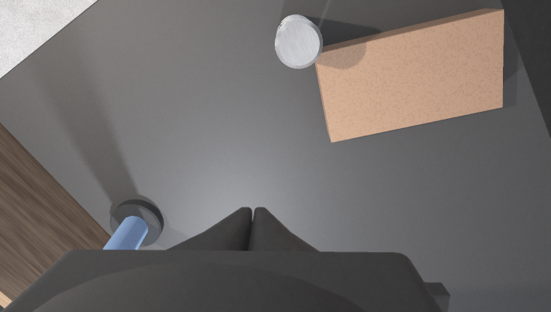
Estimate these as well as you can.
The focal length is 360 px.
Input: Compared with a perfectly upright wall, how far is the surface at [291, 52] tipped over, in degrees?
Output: 90
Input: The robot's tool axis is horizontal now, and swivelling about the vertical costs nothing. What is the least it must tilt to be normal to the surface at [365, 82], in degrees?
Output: 90
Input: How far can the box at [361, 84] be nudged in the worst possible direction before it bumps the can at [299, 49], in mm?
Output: 6
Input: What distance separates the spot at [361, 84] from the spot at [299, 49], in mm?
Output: 134
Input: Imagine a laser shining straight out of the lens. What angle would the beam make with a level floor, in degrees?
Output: 67
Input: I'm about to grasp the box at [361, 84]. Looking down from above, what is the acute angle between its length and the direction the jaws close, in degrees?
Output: 13
